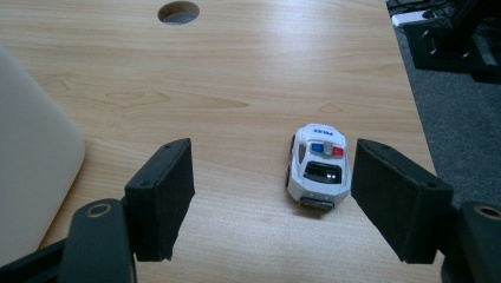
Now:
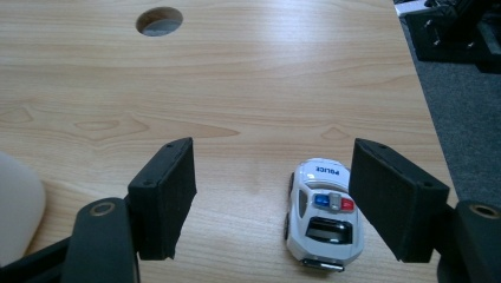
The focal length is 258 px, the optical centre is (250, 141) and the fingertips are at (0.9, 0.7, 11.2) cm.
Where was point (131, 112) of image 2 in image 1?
[155, 86]
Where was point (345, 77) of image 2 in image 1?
[341, 63]
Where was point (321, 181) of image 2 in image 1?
[317, 139]
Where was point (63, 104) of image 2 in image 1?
[95, 78]
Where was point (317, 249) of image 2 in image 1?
[312, 187]
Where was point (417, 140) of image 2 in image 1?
[401, 116]
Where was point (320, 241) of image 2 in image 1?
[315, 181]
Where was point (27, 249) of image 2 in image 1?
[68, 192]
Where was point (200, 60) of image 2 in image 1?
[214, 46]
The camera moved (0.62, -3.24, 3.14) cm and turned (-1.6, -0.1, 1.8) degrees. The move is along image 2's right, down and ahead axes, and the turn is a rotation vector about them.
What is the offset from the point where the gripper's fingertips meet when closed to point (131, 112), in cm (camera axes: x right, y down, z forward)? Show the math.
In image 1: (155, 86)
Lens distortion: small
With the camera's turn undone = (155, 86) rotated by (1.6, 0.1, -1.8) degrees = (153, 81)
Shift in y = 81 - 112 = -31 px
Pixels from centre = 81 - 141 = -60 px
Depth = (focal length × move down - pixels from centre × move ahead) / shift = (258 × (-3.24) - (-60) × 3.14) / (-31) = (-835.92 - (-188.4)) / (-31) = -647.52 / (-31) = 20.9 cm
Right of the camera = (x - centre x) × depth / focal length = (131 - 250) × 20.9 / 258 = -9.6 cm
Down from the camera = (y - centre y) × depth / focal length = (112 - 141) × 20.9 / 258 = -2.3 cm
From the fingertips = (right, down, depth) - fingertips = (-9.6, -2.3, 20.9) - (0.9, 0.7, 11.2) = (-10.5, -3.0, 9.7) cm
Is that point where the fingertips would close? no
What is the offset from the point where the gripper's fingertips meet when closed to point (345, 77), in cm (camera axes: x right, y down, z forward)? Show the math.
In image 1: (341, 63)
Lens distortion: small
With the camera's turn undone = (341, 63) rotated by (1.6, 0.1, -1.8) degrees = (340, 52)
Shift in y = 52 - 77 = -25 px
Pixels from centre = 52 - 141 = -89 px
Depth = (focal length × move down - pixels from centre × move ahead) / shift = (258 × (-3.24) - (-89) × 3.14) / (-25) = (-835.92 - (-279.46)) / (-25) = -556.46 / (-25) = 22.3 cm
Right of the camera = (x - centre x) × depth / focal length = (345 - 250) × 22.3 / 258 = 8.2 cm
Down from the camera = (y - centre y) × depth / focal length = (77 - 141) × 22.3 / 258 = -5.5 cm
From the fingertips = (right, down, depth) - fingertips = (8.2, -5.5, 22.3) - (0.9, 0.7, 11.2) = (7.3, -6.2, 11.1) cm
Is that point where the fingertips would close? no
